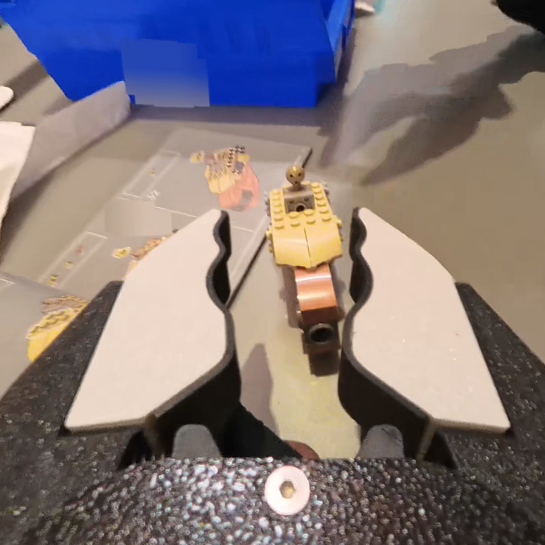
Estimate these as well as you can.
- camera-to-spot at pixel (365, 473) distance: 0.053 m
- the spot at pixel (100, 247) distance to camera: 0.251 m
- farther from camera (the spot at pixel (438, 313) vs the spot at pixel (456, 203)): The spot at pixel (456, 203)
